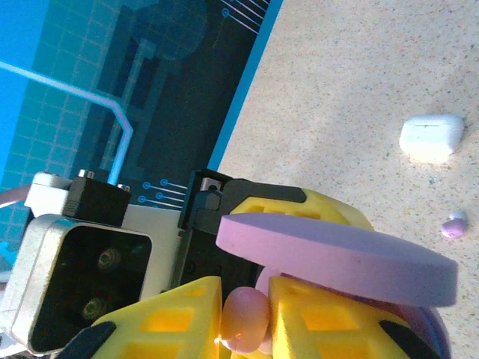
(1) Sweeping the lid away from the small purple earbud at <454, 225> means moving it which way in the image, right or left?
Solution: Left
(2) If something struck the lid on its right as seen in the photo, would the lid move toward the edge or the middle of the frame?
Solution: The middle
(3) Would the NumPy slice img[:, img.shape[1] // 2:] include the part of the white case at <430, 136>?
Solution: Yes
(4) Advising a photographer using on-camera flash on two matching objects: which risks being overexposed, the small purple earbud at <454, 225> or the lid?
Solution: The lid
(5) When adding a border on one side to centre the white case at <430, 136>, which side gets the border, left or right?
Solution: Right
